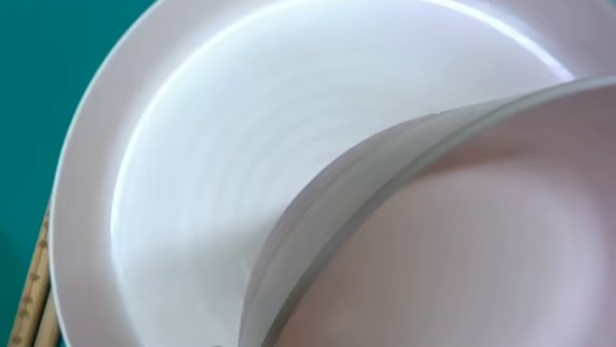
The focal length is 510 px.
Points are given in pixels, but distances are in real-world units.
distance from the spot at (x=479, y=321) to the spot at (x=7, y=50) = 194 millimeters.
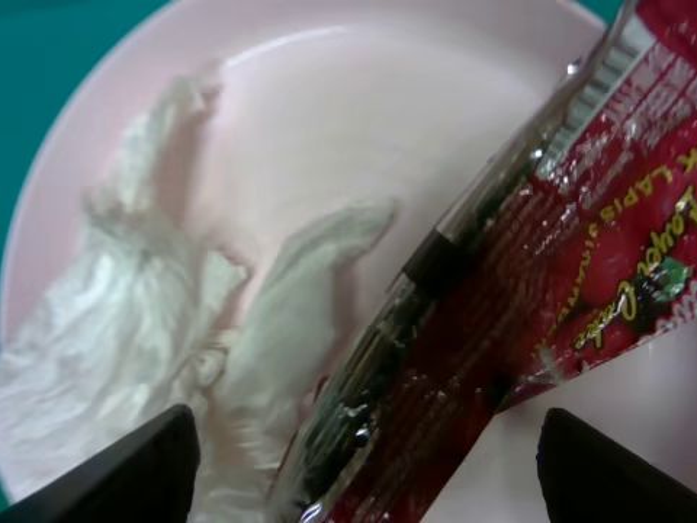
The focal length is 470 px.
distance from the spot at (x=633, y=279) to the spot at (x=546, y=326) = 18 millimeters.
